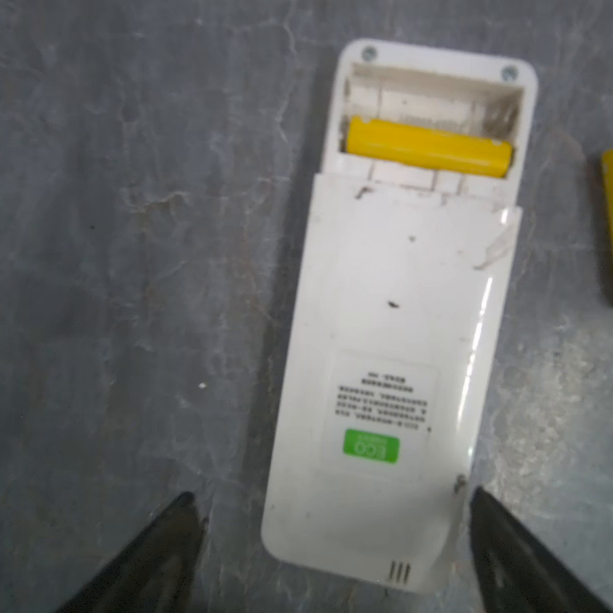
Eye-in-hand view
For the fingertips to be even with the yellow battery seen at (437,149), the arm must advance 1.4 inches.
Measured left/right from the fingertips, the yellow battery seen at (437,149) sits 1.1 inches to the right.
